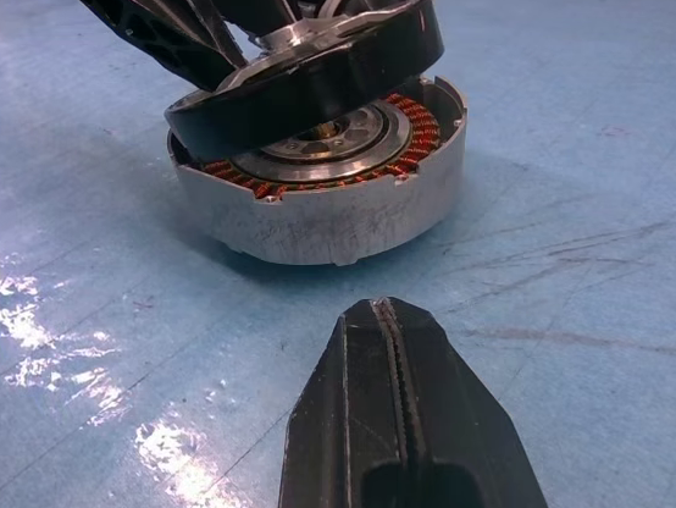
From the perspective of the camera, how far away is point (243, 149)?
0.416 feet

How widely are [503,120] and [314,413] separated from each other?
0.612ft

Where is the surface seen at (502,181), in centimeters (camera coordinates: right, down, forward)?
(6.1, -2.7, 18.5)

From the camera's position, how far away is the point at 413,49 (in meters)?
0.121

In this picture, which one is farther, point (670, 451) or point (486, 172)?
point (486, 172)

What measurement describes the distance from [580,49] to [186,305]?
9.90 inches

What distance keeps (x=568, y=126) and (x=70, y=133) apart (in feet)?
0.770

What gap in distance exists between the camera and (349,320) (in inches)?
3.38

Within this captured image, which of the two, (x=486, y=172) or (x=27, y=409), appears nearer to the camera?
(x=27, y=409)

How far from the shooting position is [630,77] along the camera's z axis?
241 mm

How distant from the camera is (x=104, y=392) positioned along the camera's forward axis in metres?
0.127

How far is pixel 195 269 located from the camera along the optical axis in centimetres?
16.0

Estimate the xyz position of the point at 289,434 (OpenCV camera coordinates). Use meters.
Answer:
(-0.007, 0.026, 0.069)

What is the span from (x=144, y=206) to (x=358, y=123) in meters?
0.090

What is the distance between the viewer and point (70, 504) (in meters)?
0.106

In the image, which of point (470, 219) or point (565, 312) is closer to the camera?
point (565, 312)

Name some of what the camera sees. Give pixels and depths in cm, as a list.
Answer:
- round silver-grey metal motor housing (328,205): 12.8 cm

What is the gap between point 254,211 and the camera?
0.132 metres
